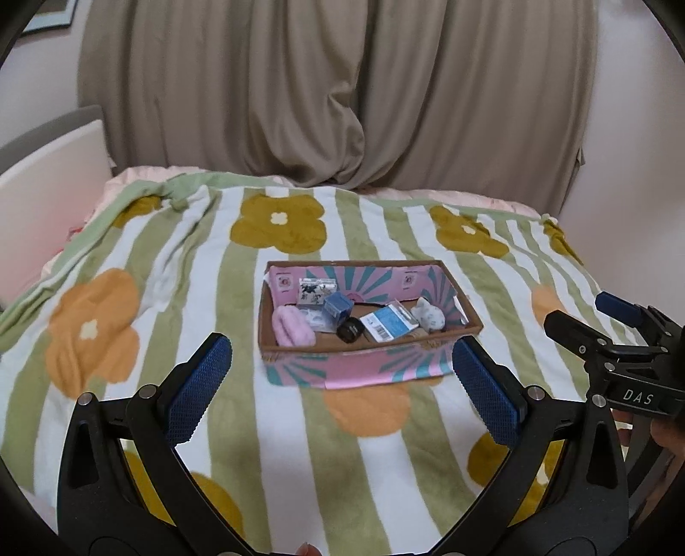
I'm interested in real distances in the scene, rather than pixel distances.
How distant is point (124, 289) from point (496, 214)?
3.921 ft

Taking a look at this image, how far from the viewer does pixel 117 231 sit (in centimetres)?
46.0

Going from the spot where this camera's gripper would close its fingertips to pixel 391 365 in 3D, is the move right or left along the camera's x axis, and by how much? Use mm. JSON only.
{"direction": "right", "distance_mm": 73}

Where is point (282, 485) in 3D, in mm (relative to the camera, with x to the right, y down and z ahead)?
(-82, 301, 255)

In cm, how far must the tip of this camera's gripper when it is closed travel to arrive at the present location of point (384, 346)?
22.1

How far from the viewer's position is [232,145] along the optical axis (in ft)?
2.85

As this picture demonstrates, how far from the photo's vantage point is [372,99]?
75.7 centimetres

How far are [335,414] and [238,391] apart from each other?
0.15 meters

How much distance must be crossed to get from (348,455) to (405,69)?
1.01 metres

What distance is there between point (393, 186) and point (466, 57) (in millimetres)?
635

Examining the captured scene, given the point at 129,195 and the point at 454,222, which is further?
the point at 454,222

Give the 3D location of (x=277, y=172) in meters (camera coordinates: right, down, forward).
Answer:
(-0.242, -0.336, 0.919)

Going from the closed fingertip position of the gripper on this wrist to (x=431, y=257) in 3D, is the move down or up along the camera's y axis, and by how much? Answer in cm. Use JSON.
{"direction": "up", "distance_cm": 4.9}

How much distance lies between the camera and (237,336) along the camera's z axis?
42.7cm

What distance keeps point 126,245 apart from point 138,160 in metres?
0.69

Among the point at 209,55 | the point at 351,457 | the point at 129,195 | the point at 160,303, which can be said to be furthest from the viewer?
the point at 209,55

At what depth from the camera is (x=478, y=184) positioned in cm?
102.5

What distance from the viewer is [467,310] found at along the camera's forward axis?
0.39 m

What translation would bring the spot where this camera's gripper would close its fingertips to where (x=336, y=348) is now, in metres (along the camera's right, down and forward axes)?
(-0.008, 0.073, 0.190)

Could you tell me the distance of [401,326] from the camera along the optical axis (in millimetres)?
453

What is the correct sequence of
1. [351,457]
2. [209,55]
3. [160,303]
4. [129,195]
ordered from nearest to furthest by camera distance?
1. [351,457]
2. [160,303]
3. [129,195]
4. [209,55]

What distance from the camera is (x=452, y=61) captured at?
0.70 m

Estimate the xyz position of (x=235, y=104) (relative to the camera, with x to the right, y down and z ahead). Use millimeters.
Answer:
(-391, -580, 778)

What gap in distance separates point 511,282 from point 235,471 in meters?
0.68

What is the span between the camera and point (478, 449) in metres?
0.31

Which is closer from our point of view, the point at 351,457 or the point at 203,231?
the point at 351,457
